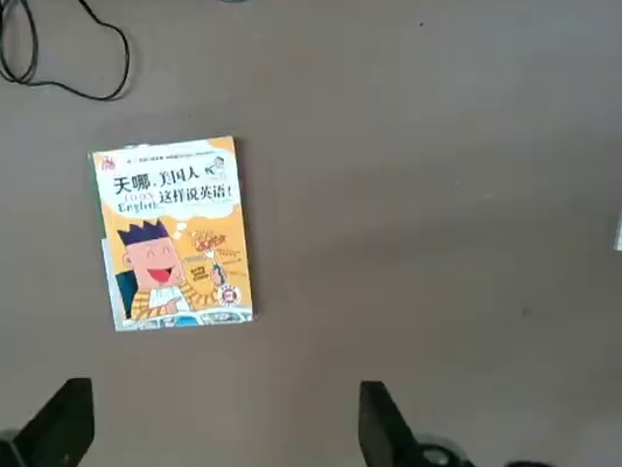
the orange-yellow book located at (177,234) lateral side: left
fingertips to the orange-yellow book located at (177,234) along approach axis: 42.1 centimetres
